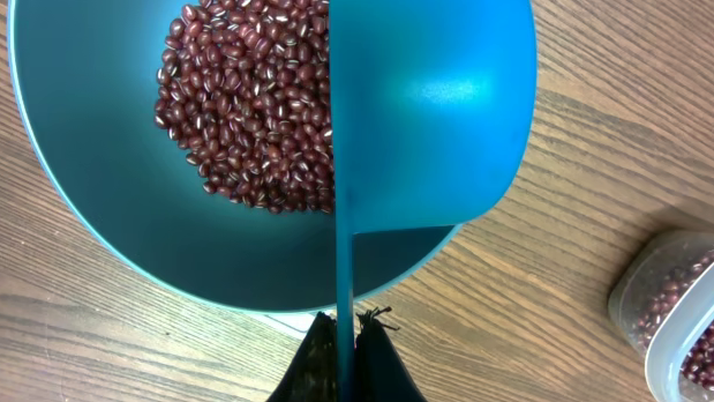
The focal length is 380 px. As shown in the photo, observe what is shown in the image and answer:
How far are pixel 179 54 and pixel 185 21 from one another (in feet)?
0.050

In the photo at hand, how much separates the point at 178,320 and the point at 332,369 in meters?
0.238

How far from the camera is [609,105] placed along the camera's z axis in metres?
0.230

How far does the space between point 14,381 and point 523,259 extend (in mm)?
376

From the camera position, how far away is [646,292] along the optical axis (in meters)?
0.231

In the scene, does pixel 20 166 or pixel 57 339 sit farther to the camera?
pixel 57 339

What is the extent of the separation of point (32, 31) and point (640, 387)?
0.417 m

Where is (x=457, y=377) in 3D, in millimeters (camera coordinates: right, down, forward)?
(75, 132, 281)

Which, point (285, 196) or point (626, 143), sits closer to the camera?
point (285, 196)

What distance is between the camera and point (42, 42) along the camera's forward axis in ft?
0.413

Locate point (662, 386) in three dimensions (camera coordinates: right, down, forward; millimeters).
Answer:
(164, 99, 199)

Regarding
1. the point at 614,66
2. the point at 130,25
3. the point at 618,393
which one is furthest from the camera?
the point at 618,393

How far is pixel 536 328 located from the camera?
0.271 meters

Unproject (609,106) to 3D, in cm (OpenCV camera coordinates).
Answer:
(15.7, -5.9, 23.1)

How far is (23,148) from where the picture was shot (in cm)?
22.8

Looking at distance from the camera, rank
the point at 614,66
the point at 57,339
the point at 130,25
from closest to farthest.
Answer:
the point at 130,25, the point at 614,66, the point at 57,339

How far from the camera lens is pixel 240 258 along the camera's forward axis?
0.555 feet

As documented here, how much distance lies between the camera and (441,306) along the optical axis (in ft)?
0.869

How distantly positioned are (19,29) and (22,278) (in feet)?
0.681

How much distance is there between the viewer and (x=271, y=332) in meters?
0.267

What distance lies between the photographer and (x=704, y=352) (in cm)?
24.5

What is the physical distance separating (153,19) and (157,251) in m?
0.102

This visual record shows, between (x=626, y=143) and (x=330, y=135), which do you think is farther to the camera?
(x=626, y=143)
